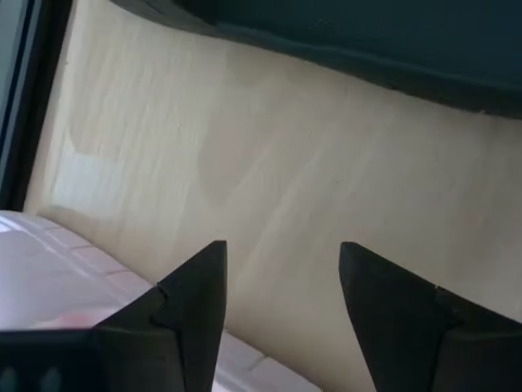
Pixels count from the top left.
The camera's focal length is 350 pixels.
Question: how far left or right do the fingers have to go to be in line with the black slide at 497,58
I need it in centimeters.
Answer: Approximately 7 centimeters to the right.

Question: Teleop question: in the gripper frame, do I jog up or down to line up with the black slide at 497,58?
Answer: The gripper should go up.

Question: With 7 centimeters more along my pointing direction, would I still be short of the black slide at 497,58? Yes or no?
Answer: No

